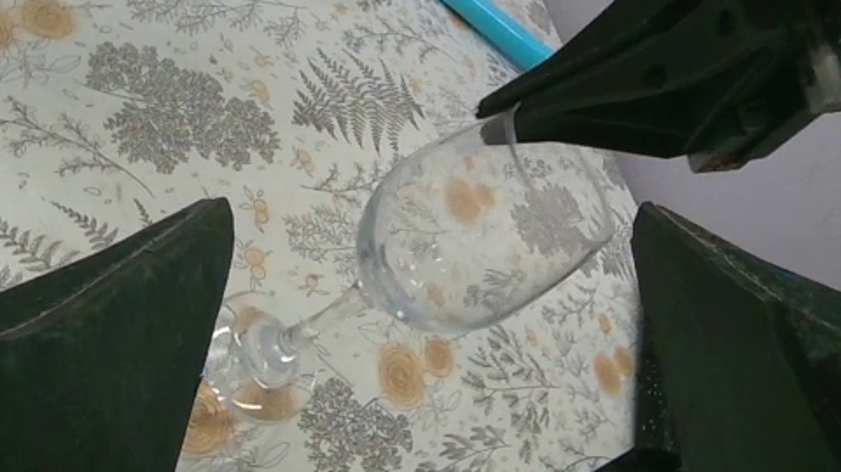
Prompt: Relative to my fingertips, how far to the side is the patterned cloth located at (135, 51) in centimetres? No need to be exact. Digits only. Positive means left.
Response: 19

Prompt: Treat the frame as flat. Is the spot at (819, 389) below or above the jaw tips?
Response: below

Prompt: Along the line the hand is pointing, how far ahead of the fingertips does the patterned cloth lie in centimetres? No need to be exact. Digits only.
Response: 23

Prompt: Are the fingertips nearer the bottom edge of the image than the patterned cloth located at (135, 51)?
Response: yes

